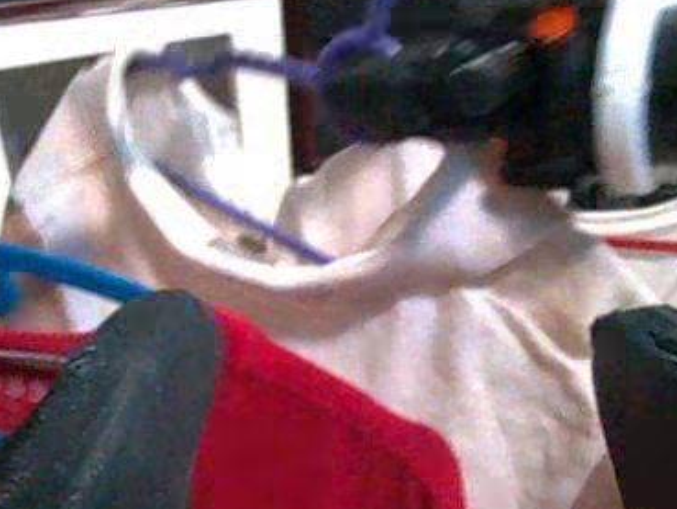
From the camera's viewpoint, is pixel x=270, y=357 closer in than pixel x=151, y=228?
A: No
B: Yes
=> B
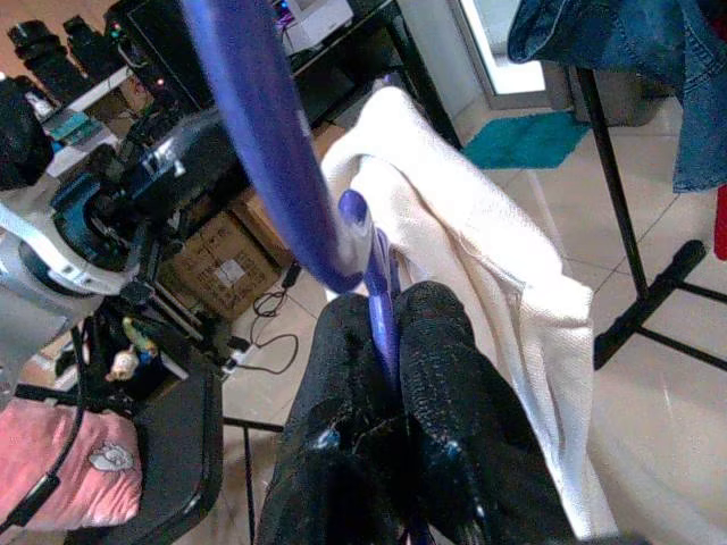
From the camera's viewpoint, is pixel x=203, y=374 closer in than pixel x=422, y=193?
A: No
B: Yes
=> A
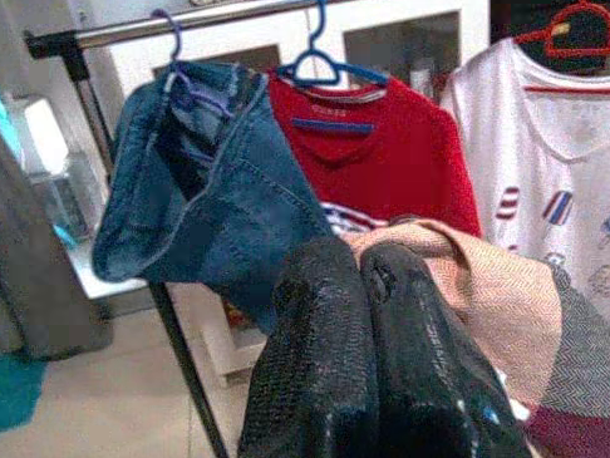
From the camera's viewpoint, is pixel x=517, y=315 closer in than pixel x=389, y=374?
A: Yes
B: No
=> B
